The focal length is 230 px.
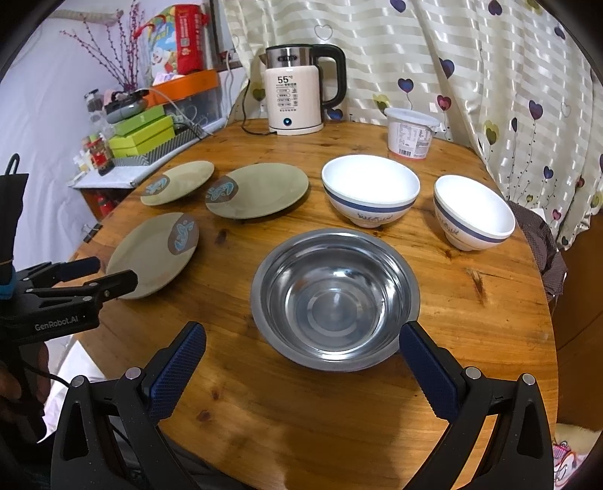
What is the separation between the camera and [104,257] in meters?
0.271

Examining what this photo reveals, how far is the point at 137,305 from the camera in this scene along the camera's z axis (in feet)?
0.695

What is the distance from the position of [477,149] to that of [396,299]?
569 mm

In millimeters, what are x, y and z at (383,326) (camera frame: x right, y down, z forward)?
(68, 58, 175)

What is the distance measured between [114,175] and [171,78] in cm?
36.5

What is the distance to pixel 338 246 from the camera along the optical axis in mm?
211

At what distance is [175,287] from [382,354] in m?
0.215

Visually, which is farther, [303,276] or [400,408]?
[303,276]

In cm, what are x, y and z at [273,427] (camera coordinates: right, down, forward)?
(-2.0, 12.5, 13.4)

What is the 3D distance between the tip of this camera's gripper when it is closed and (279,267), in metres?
0.074

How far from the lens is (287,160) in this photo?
16.07 inches

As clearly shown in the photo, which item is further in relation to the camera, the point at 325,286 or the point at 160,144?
the point at 160,144

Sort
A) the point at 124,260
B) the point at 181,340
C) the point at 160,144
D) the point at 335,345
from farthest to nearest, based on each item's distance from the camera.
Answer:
the point at 160,144, the point at 124,260, the point at 335,345, the point at 181,340

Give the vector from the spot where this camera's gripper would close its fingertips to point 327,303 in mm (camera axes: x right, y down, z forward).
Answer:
(22, 6, 70)

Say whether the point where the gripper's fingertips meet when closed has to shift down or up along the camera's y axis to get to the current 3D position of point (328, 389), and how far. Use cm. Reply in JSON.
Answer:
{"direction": "down", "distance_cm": 6.4}

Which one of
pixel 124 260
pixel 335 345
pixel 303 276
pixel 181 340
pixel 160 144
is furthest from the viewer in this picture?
pixel 160 144

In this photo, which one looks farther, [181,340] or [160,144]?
[160,144]

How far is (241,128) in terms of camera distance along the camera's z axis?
601 mm

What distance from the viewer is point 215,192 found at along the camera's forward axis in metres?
0.317

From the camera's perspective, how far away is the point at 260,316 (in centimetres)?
15.6

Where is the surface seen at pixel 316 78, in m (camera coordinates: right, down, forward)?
(0.036, -0.417, 0.426)

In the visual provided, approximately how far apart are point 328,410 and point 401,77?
2.456ft

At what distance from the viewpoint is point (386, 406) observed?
5.43 inches

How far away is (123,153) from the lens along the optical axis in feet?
1.727

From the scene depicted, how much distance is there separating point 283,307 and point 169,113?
29.71 inches

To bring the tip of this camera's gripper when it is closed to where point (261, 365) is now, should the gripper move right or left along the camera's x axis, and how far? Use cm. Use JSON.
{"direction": "left", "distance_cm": 3.3}

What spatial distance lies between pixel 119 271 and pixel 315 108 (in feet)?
1.732
